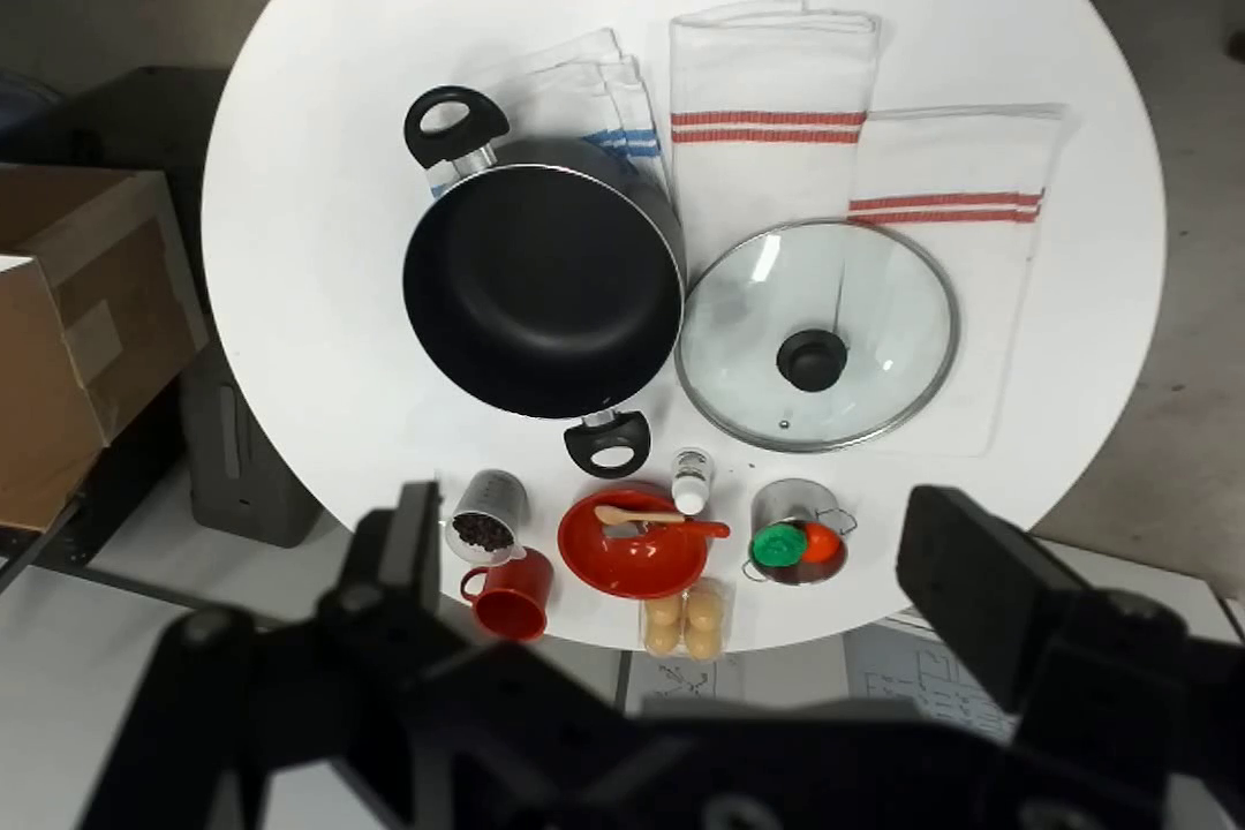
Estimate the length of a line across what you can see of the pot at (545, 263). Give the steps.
Real size ≈ 26.0 cm
Opposite edges: (476, 397), (591, 145)
Size in pixels = √((591 - 476)² + (397 - 145)²) = 277 px
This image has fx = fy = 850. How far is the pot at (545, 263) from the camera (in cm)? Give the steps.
Distance = focal length × real size / size in pixels = 850 × 26.0 / 277 = 79.8 cm
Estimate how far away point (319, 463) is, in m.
1.081
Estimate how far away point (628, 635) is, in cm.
112.6
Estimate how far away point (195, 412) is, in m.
1.735
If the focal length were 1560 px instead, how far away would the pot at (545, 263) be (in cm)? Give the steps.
Distance = focal length × real size / size in pixels = 1560 × 26.0 / 277 = 146.4 cm
